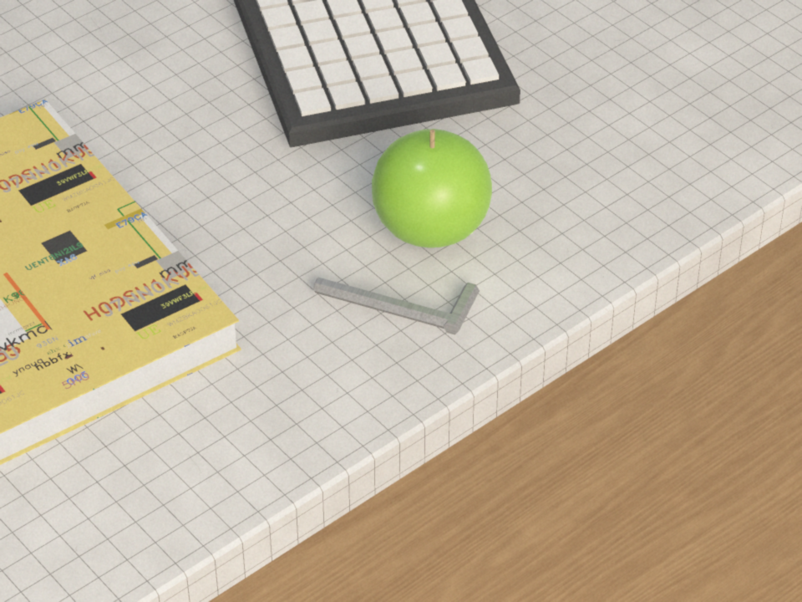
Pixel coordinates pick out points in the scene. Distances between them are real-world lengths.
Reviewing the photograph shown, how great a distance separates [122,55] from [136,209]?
0.503ft

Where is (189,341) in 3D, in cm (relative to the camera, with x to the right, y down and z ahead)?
(-10.2, 1.9, 107.1)

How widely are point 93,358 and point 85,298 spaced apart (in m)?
0.041

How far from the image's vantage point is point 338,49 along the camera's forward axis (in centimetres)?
123.4

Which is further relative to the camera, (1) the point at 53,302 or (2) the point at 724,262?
(2) the point at 724,262

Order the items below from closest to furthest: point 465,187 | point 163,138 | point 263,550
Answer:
point 263,550, point 465,187, point 163,138

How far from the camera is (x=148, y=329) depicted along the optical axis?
107.7cm

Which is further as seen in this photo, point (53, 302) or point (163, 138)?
point (163, 138)

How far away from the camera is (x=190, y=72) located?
1247 millimetres

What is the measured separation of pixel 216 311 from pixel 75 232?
0.093 meters

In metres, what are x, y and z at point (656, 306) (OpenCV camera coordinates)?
(0.131, 0.003, 1.147)

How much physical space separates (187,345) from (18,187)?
144 millimetres

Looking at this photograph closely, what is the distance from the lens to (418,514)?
2.065 meters

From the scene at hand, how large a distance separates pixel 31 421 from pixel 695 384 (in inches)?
48.36

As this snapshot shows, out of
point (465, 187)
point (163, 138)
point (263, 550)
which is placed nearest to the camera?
point (263, 550)

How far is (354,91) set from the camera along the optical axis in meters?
1.209

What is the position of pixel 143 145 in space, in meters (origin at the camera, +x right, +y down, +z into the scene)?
(-0.139, -0.084, 1.204)

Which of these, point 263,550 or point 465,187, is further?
point 465,187

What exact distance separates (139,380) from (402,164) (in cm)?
17.0

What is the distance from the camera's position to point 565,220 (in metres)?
1.162

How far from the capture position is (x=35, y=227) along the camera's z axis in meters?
1.128

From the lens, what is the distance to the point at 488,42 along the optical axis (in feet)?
4.079

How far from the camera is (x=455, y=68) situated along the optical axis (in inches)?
48.14
